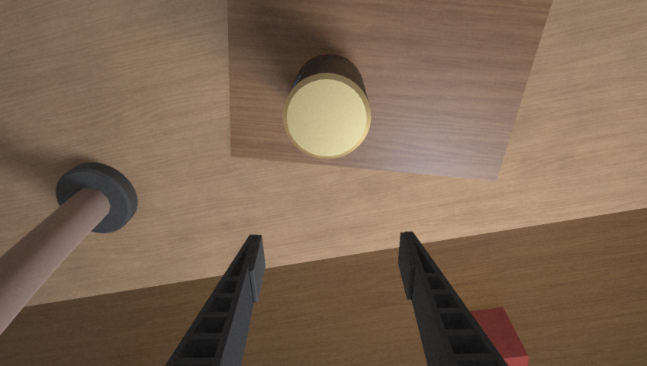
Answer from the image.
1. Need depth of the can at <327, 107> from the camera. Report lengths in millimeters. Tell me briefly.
About 322 mm.
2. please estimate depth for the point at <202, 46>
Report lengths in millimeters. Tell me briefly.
Approximately 410 mm.
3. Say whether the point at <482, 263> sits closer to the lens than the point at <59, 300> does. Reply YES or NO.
NO
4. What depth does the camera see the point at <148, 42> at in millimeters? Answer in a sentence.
I'd say 410 mm.
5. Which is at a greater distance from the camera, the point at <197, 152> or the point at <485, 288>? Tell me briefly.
The point at <485, 288>, by depth.
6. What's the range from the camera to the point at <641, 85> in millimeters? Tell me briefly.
Looks like 414 mm.
